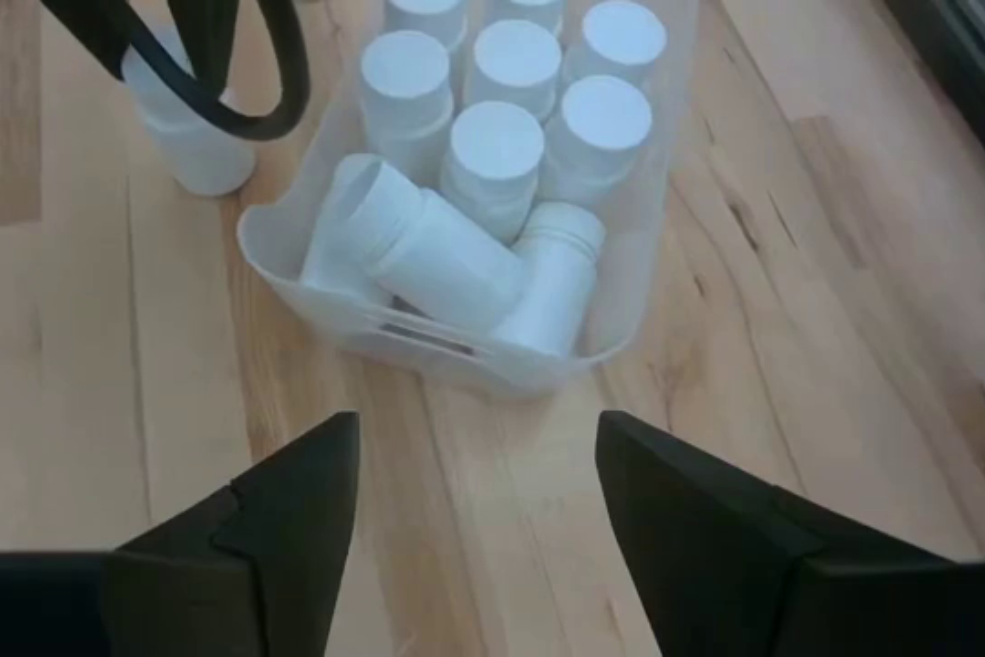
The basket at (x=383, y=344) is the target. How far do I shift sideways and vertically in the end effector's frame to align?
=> Left by 1.1 in / down by 1.7 in
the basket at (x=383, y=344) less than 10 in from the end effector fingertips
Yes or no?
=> Yes
